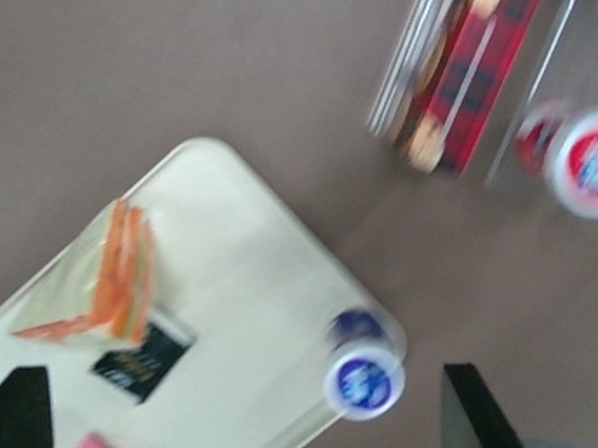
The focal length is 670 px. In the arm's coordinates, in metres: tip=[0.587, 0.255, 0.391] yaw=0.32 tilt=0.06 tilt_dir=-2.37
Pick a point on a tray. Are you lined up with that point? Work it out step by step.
Tray: pixel (244, 245)
Going straight down, the gripper lands at: (311, 131)
Error right in the image ≈ -0.058 m
Error up in the image ≈ -0.095 m
Image right, in the arm's axes = (cos(yaw), sin(yaw)) = (cos(0.32), sin(0.32)) = (0.949, 0.315)
Image up, in the arm's axes = (-sin(yaw), cos(yaw)) = (-0.315, 0.949)
Move = error right * image right + error up * image up = -0.058 * (0.949, 0.315) + (-0.095) * (-0.315, 0.949) = (-0.025, -0.108) m
Target = tip + move = (0.587, 0.255) + (-0.025, -0.108) = (0.562, 0.147) m
Length of the move = sqrt((-0.025)^2 + (-0.108)^2) = 0.111 m
Lined up (within 0.02 m)? 0.111 >= 0.02, so no
